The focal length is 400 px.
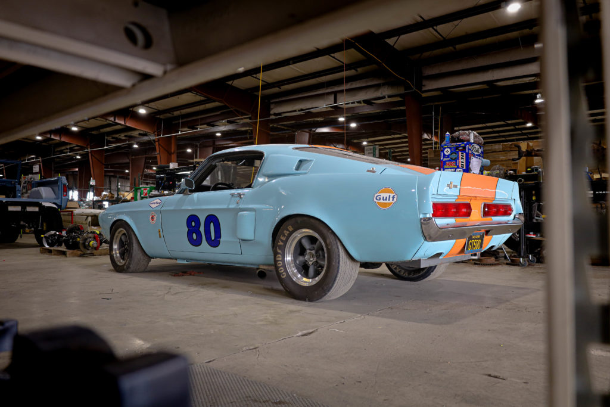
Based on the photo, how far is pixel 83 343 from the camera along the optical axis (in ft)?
2.64

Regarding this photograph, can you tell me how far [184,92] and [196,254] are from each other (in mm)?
10654

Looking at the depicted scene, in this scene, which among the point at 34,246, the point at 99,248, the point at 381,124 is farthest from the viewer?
the point at 381,124

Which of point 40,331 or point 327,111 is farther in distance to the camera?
point 327,111

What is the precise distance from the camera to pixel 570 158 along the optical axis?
652 millimetres

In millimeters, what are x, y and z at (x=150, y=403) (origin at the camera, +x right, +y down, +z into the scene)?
(-237, 306, 619)

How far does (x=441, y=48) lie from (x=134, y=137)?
55.8 ft

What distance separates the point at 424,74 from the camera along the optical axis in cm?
1183

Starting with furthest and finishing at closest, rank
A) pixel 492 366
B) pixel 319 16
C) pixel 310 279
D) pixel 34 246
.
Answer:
pixel 34 246, pixel 310 279, pixel 492 366, pixel 319 16

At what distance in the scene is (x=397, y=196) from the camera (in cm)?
273

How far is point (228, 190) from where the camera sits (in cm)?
389

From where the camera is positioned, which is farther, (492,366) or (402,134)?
(402,134)

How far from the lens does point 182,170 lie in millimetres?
10992

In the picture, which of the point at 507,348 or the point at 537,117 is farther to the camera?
the point at 537,117

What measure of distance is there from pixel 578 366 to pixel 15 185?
12080mm

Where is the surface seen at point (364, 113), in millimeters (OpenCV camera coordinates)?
(2399, -3641, 16344)

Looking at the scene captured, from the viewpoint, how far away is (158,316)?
2.83 m

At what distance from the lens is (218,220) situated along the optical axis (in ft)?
12.7

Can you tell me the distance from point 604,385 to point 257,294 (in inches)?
101

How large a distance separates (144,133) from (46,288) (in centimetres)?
1891

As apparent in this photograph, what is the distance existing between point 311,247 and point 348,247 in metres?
0.41

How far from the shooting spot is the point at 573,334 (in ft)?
2.11

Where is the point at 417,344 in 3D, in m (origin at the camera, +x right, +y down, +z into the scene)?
(0.64, 0.79, 2.28)
